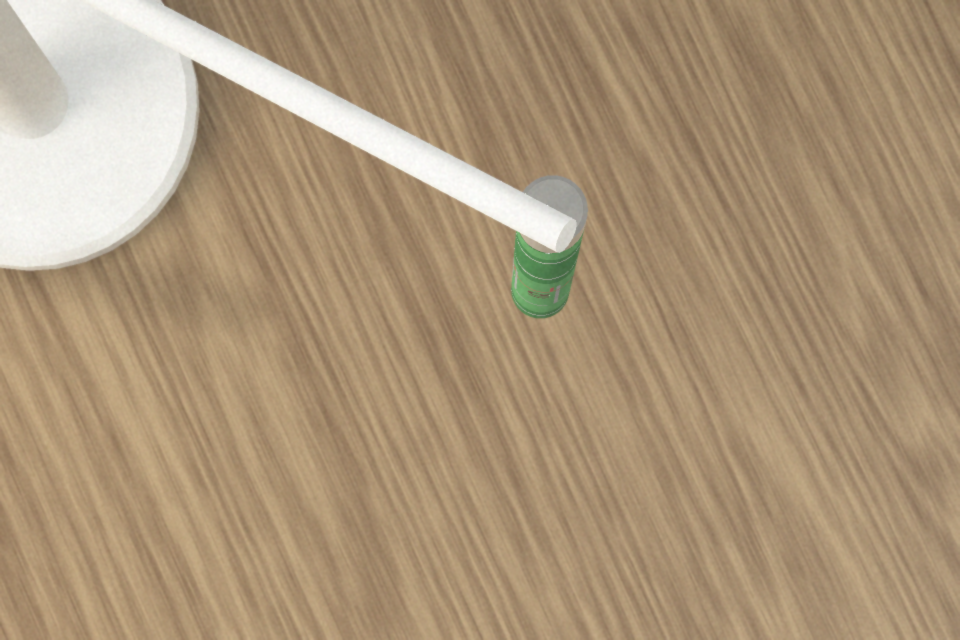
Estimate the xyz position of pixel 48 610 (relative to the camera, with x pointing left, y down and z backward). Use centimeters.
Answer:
(13.5, 9.1, -87.2)

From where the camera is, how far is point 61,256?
87.3cm

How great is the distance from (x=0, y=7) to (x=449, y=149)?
0.605ft

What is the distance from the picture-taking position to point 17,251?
0.872 meters

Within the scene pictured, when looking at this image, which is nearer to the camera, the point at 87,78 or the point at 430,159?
the point at 430,159

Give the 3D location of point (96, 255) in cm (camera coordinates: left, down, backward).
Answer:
(12.1, -2.0, -88.1)

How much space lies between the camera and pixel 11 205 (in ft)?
2.867

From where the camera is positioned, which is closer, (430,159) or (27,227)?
(430,159)

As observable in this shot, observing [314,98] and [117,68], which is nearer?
[314,98]

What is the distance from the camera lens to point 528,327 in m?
0.883

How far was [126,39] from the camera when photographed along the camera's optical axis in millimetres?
881

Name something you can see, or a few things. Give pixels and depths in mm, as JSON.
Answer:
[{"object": "marker", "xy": [540, 262], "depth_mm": 587}]

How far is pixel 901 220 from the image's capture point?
88.8 cm

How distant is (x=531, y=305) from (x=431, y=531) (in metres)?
0.233

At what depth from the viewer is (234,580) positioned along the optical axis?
873 mm

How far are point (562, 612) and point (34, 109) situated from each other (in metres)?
0.225

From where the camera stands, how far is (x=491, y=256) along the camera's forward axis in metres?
0.886

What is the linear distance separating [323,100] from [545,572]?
1.107 ft
